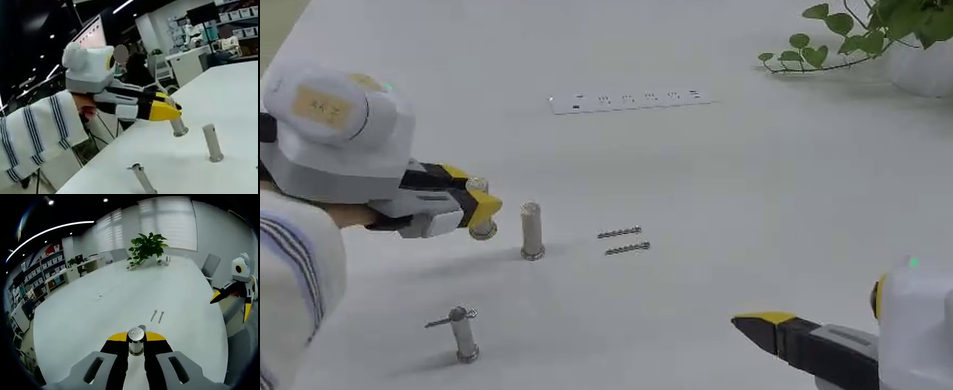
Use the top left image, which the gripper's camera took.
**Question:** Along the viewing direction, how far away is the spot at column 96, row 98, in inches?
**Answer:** about 11.2in

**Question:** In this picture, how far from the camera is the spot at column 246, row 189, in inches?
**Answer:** about 7.8in

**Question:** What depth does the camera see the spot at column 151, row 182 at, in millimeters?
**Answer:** about 315mm

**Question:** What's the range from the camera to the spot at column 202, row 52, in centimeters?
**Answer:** about 369.2cm

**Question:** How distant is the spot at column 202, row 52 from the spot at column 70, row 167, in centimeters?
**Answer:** about 319.8cm

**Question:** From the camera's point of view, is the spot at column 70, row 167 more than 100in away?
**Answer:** no

